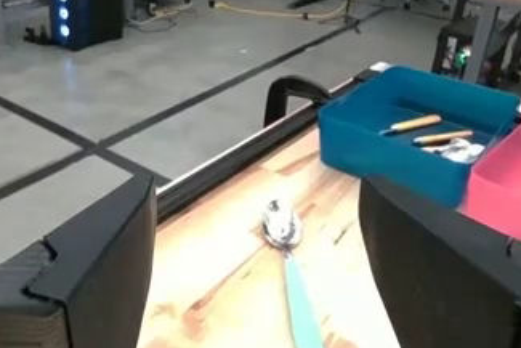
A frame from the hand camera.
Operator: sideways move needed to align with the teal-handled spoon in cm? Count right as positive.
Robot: 5.8
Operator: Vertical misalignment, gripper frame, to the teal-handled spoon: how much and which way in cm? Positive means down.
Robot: 22.4
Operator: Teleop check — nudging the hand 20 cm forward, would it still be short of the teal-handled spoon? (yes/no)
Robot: yes
